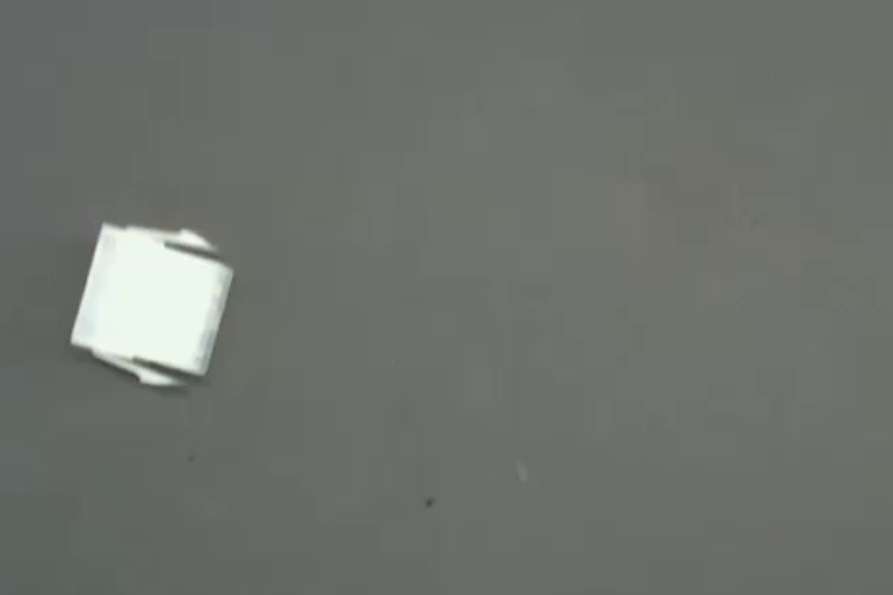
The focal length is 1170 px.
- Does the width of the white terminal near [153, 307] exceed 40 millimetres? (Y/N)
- N.
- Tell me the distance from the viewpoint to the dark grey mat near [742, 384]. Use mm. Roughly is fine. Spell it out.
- Two hundred forty-one millimetres.
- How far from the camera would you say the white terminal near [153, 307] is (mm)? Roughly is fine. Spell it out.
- Two hundred thirty-five millimetres.
